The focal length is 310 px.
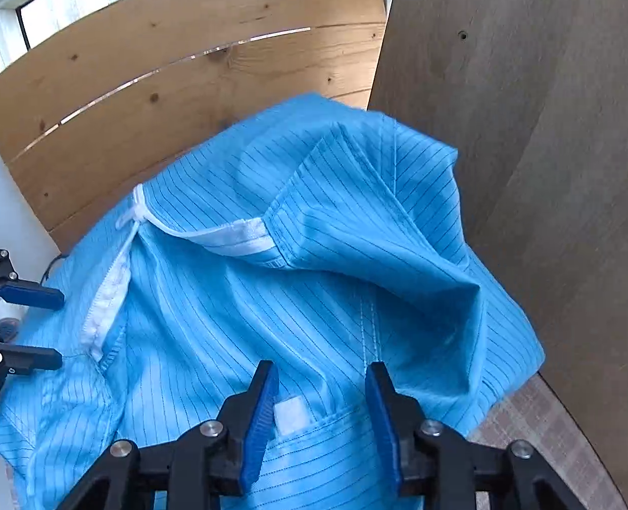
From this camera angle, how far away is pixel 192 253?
0.160 m

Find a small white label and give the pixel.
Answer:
(289, 414)

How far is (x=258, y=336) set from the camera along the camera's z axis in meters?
0.132

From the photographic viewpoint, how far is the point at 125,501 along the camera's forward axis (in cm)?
4.2

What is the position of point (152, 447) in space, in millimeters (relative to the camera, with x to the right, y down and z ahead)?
(-45, 51, 64)

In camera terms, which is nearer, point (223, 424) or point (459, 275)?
point (223, 424)

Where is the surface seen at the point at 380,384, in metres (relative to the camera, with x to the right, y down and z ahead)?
(0.022, 0.042, 0.095)

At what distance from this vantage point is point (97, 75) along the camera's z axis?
215mm

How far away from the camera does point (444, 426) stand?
2.66 inches

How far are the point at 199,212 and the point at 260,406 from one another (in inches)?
4.73

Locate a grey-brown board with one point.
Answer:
(573, 205)

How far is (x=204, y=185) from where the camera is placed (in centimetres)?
18.4

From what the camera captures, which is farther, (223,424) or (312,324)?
(312,324)

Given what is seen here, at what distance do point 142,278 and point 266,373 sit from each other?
0.332 ft

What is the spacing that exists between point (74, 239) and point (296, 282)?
307 millimetres

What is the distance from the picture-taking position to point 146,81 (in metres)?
0.251

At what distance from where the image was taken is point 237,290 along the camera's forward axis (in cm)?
14.2

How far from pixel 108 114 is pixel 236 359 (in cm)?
28.6

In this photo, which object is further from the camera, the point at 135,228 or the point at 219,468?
the point at 135,228

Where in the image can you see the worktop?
(518, 417)
